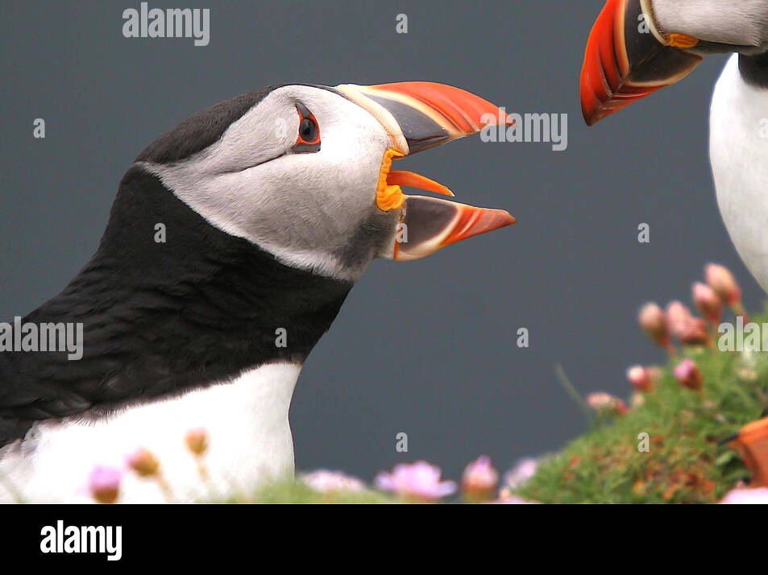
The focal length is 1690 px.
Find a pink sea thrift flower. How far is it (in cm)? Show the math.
Pixel: (416, 481)
Endpoints: (375, 477), (456, 486)
Size in pixels = √((456 - 375)² + (486 - 477)²) = 81 px
Actual size ≈ 2.0 cm
Depth = focal length · actual size / size in pixels = 1690 · 2.0 / 81 = 41.7 cm
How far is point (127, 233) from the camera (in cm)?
47.2
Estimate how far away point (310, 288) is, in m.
0.48
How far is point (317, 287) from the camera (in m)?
0.48
